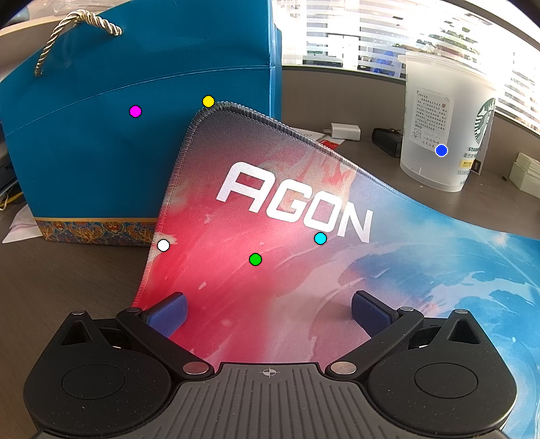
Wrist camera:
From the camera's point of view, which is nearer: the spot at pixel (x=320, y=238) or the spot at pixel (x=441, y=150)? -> the spot at pixel (x=320, y=238)
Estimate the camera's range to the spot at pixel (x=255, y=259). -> 6.9in
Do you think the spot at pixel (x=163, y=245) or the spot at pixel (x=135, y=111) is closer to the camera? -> the spot at pixel (x=135, y=111)
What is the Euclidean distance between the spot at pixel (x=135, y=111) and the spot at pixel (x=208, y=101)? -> 1.9in
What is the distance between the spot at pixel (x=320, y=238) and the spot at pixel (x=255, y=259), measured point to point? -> 2.0in
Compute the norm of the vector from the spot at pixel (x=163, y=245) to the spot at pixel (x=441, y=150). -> 12.8in
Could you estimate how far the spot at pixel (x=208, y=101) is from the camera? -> 4.8in
